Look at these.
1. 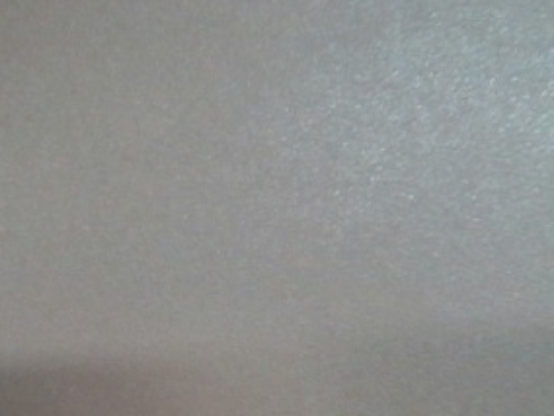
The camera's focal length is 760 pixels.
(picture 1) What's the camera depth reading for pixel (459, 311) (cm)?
approx. 17.1 centimeters
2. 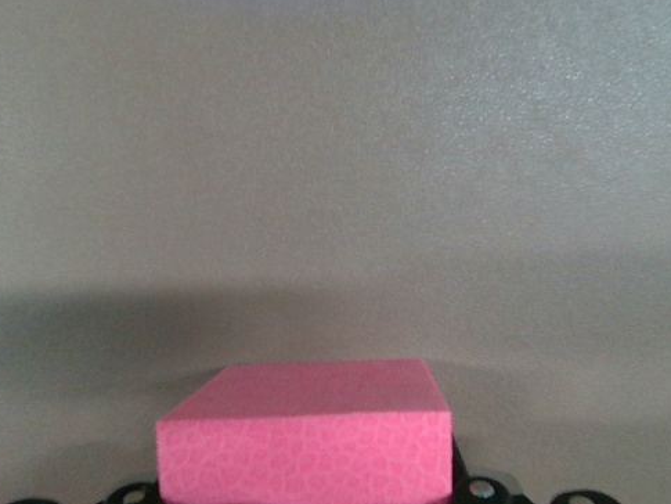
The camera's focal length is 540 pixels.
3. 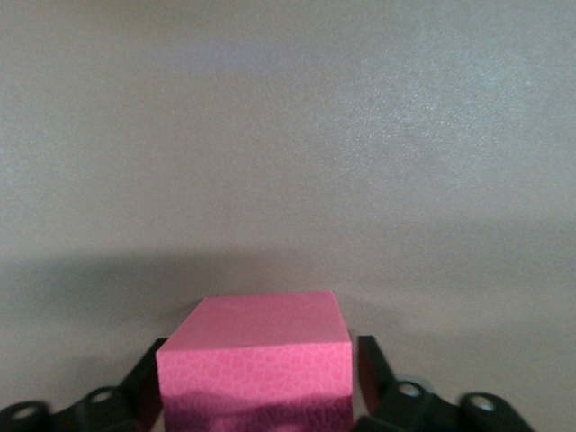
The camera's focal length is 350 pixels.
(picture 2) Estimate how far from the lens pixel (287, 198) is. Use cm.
approx. 16.3 centimeters
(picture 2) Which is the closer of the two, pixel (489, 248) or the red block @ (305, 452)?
the red block @ (305, 452)
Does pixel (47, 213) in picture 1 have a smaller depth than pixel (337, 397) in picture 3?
no
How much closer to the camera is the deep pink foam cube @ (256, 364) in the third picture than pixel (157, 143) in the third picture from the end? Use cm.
6.1 centimeters
